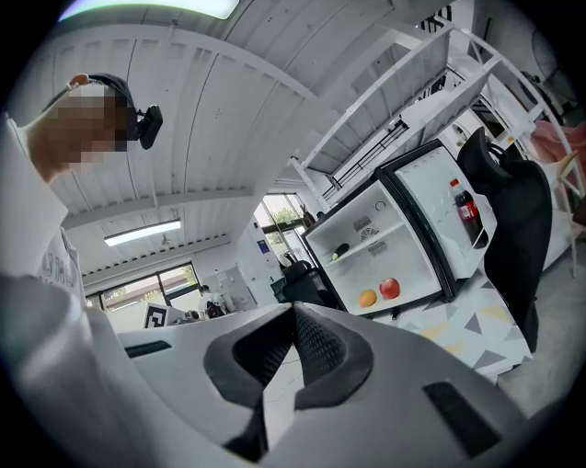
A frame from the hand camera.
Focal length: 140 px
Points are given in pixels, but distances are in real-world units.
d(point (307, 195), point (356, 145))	5.4 m
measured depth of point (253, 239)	4.4 m
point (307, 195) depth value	6.6 m
